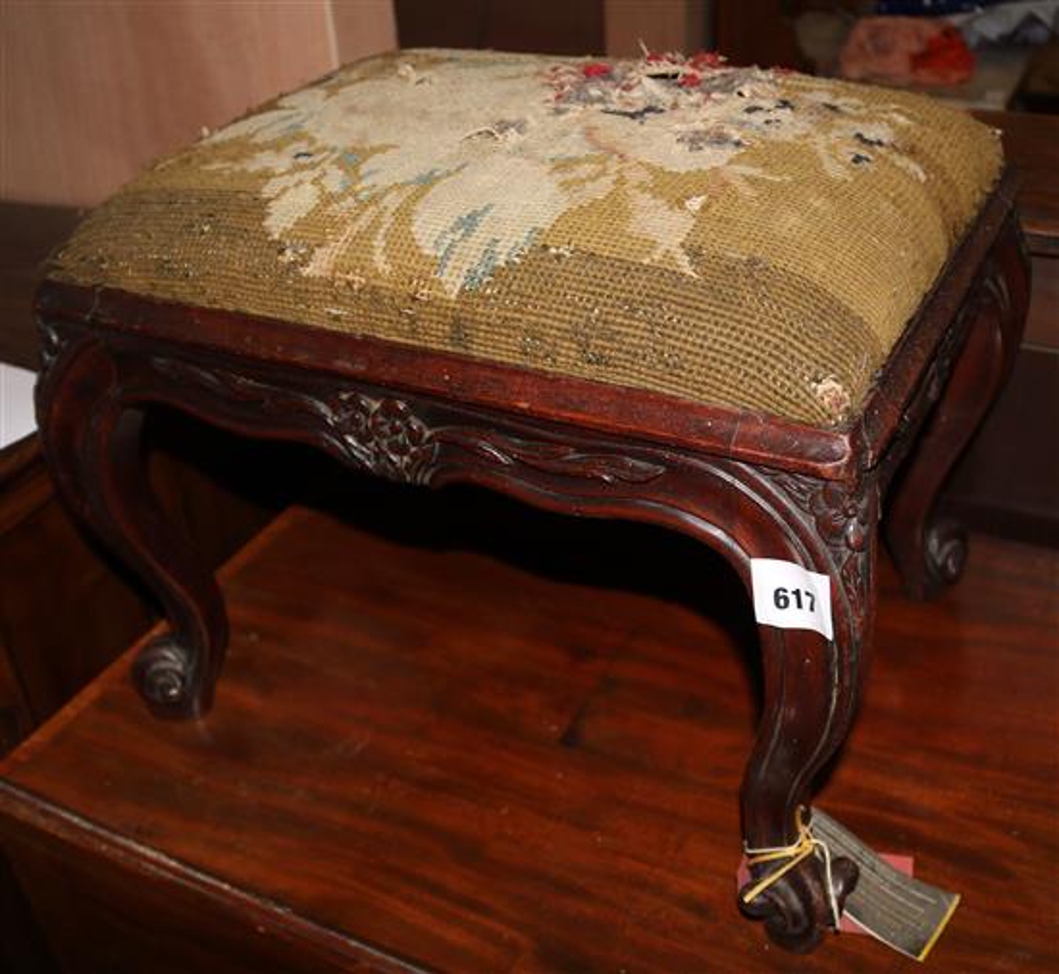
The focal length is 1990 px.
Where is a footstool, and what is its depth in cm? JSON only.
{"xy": [568, 343], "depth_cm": 85.0}
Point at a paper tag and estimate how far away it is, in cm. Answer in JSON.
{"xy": [888, 896], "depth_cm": 98.4}
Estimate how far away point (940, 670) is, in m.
1.147
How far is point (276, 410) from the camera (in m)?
0.962
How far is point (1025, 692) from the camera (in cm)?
112.7
